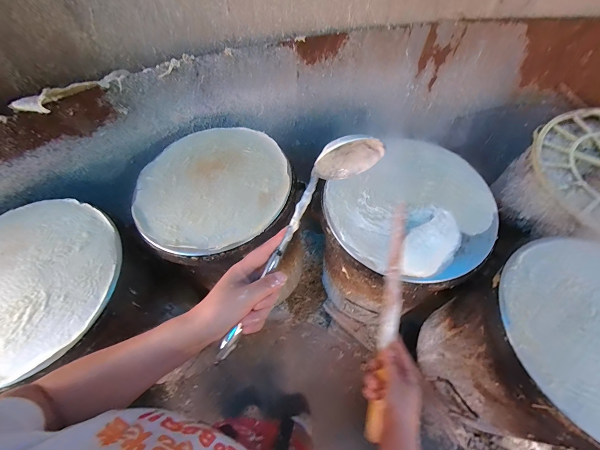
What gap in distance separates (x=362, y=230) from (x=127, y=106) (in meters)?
0.68

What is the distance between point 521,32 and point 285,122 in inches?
27.74

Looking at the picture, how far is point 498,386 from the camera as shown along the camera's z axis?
55.5cm

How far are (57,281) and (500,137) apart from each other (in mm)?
1375

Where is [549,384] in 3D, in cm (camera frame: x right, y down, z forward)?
(40.3, 25.7, 45.0)

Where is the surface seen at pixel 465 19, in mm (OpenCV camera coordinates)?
(446, -552, 749)

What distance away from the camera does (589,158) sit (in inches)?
29.41

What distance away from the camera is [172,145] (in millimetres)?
737

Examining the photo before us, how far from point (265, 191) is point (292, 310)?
65.4 cm

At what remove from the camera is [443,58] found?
832mm

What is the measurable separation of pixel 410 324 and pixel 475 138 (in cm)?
84.0

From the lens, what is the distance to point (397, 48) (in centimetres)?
79.7

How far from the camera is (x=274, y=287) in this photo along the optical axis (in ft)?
1.07

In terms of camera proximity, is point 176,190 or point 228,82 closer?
point 176,190

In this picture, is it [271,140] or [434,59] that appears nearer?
[271,140]

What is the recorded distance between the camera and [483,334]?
56.8cm

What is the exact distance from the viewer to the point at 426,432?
1.12m

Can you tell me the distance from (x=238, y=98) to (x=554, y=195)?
2.826 ft

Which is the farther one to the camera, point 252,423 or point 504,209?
point 504,209

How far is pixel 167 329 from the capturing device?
0.32 meters

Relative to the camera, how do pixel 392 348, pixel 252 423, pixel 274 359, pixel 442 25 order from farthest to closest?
pixel 274 359 → pixel 442 25 → pixel 252 423 → pixel 392 348

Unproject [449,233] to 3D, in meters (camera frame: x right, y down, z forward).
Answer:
(0.310, 0.017, 0.578)

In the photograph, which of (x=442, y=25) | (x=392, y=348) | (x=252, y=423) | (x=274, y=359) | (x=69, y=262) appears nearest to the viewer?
(x=392, y=348)
